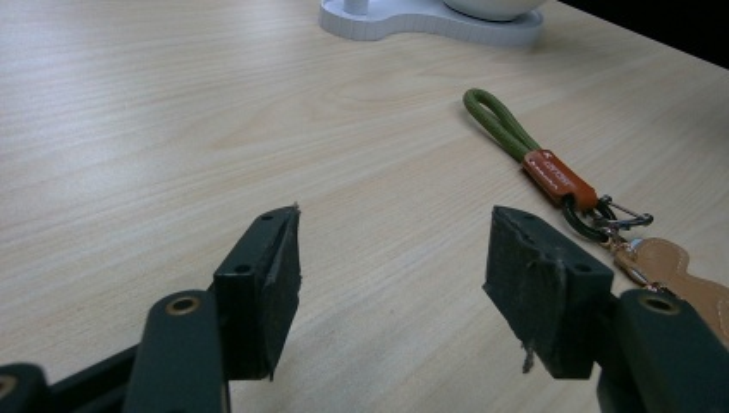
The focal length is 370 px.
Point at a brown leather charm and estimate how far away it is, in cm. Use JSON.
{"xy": [561, 183], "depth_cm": 18.4}
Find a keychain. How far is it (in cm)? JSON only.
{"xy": [652, 258], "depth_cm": 16.5}
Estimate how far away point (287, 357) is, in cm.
11.5
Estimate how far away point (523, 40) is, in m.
0.35
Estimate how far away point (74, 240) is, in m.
0.13
